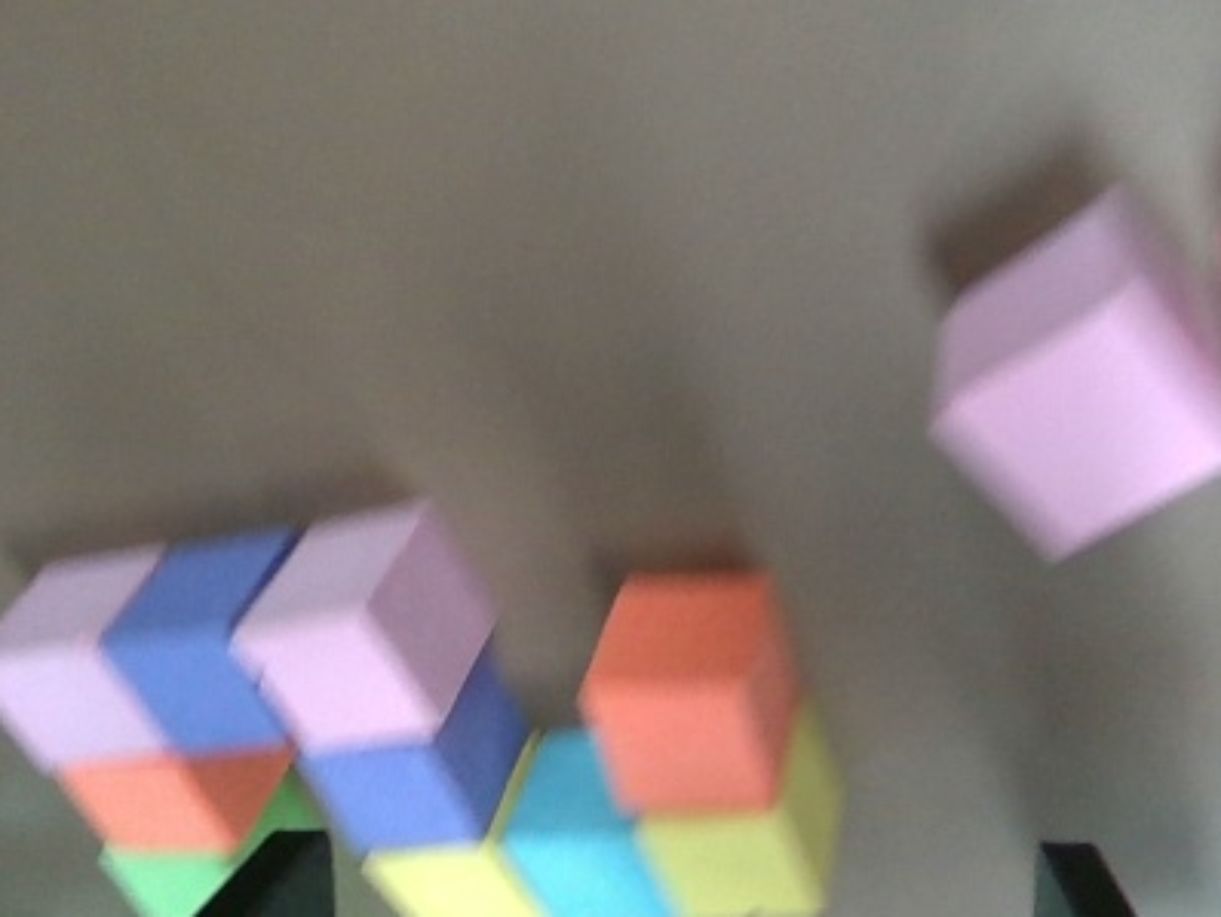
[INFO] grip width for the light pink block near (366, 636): 8.8cm
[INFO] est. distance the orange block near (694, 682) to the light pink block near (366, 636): 12.0cm
